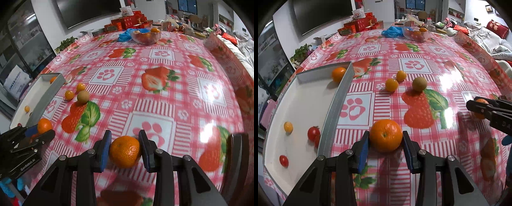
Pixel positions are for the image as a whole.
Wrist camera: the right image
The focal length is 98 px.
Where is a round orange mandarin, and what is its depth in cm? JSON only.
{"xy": [386, 137], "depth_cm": 10.1}
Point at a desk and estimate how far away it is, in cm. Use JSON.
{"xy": [416, 66], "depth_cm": 21.4}
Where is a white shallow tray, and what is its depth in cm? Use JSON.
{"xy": [332, 111], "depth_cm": 12.7}
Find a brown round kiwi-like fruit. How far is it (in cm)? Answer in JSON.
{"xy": [419, 84], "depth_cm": 15.6}
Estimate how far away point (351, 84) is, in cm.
19.4
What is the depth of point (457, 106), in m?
0.15
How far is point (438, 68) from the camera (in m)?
0.21
